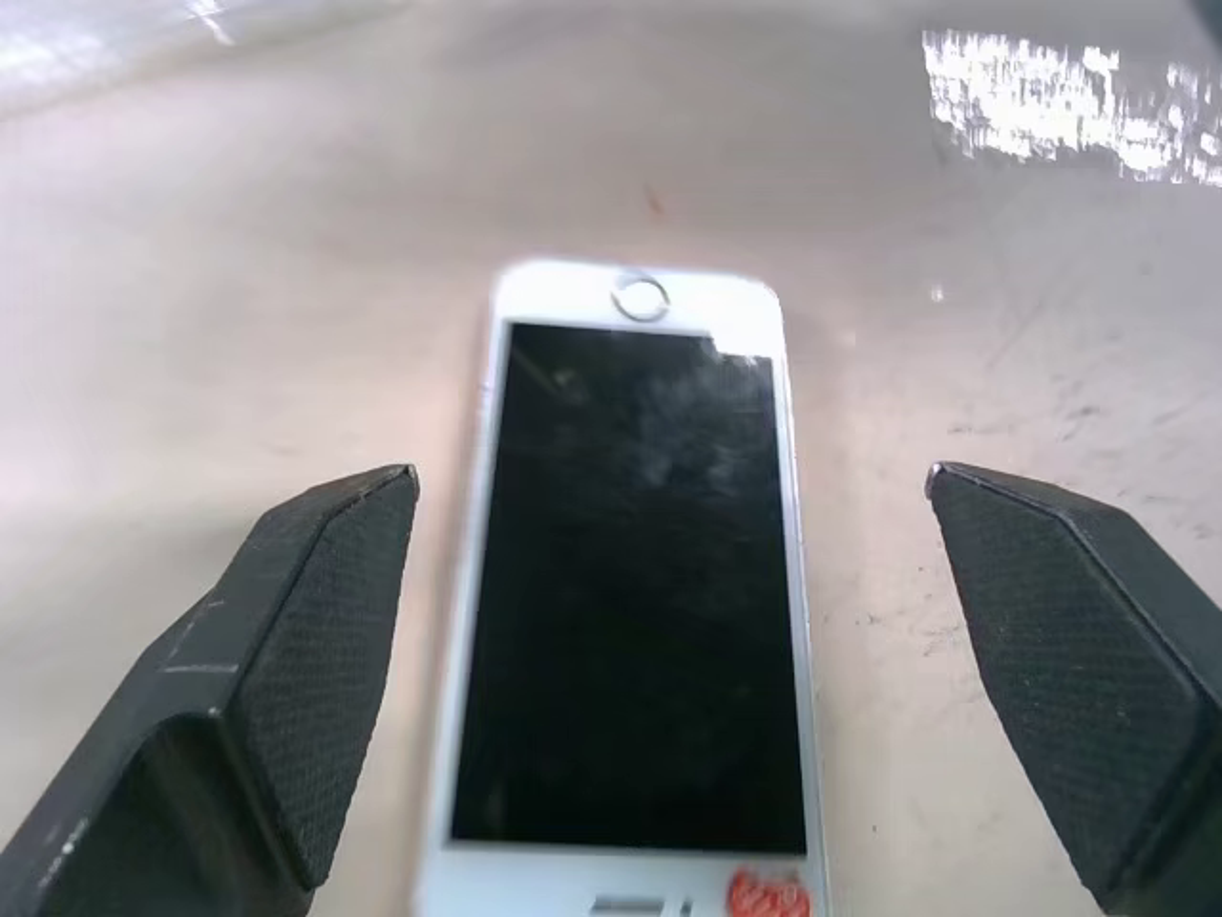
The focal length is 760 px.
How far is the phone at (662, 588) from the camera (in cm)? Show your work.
Actual size: about 5.5 cm
Opposite edges: (453, 588), (804, 588)
Size in the image = 804 - 453 = 351 px
Depth = focal length * actual size / size in the image = 760 * 5.5 / 351 = 11.9 cm
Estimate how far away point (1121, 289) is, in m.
0.163
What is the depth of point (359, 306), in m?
0.150
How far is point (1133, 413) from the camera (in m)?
0.148
